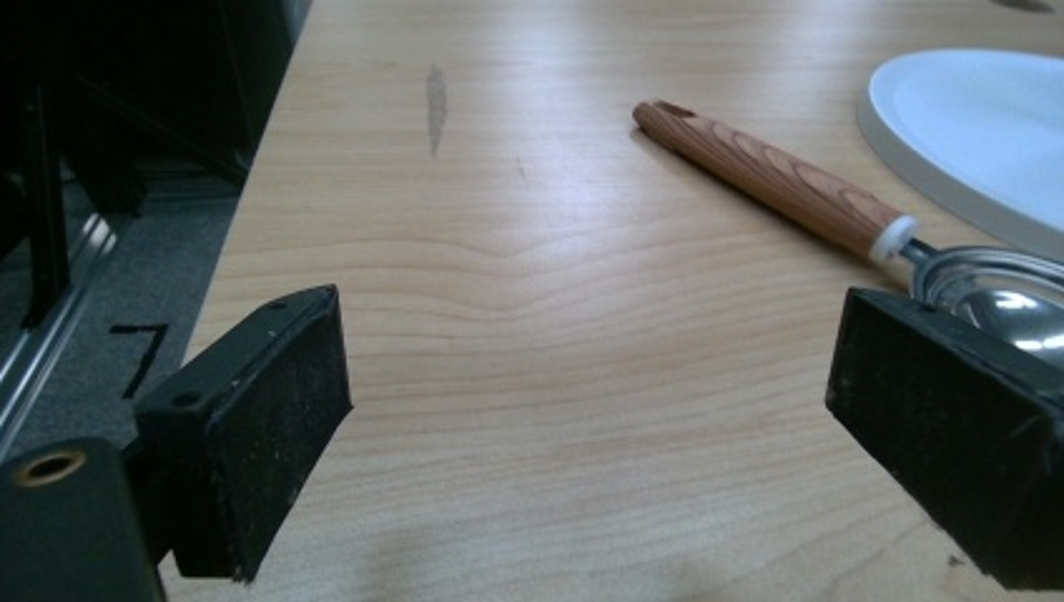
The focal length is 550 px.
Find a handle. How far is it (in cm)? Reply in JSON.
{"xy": [814, 196], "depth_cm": 19.1}
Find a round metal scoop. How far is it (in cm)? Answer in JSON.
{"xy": [994, 287], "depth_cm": 16.9}
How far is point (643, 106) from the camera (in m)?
0.244
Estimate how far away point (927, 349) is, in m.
0.076
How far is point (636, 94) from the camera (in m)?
0.274
